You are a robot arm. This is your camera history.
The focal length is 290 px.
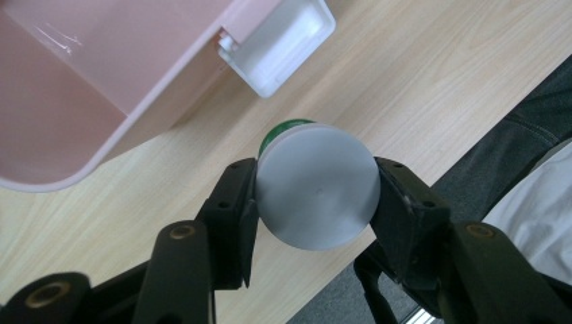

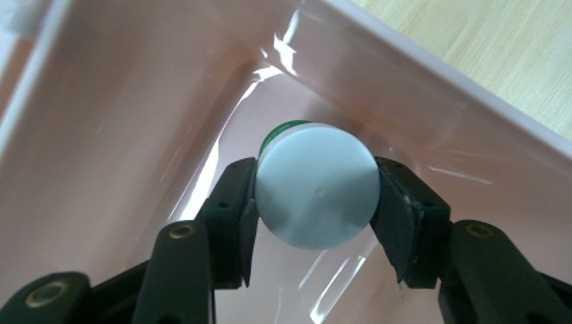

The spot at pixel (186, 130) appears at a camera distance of 0.20 m.
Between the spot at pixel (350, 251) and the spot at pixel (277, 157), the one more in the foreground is the spot at pixel (277, 157).
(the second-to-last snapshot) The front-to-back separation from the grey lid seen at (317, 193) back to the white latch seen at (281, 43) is 0.04 m.
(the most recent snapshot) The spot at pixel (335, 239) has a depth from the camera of 0.09 m.
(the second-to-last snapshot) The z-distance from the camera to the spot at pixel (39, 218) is 0.23 m.
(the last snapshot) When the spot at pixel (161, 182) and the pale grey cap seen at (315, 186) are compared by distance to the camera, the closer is the pale grey cap seen at (315, 186).
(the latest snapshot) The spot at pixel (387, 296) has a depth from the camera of 0.21 m.
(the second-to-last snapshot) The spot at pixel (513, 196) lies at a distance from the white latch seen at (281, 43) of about 0.34 m.
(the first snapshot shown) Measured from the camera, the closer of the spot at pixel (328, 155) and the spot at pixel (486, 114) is the spot at pixel (328, 155).
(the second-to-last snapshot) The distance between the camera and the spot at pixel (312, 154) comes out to 0.08 m.
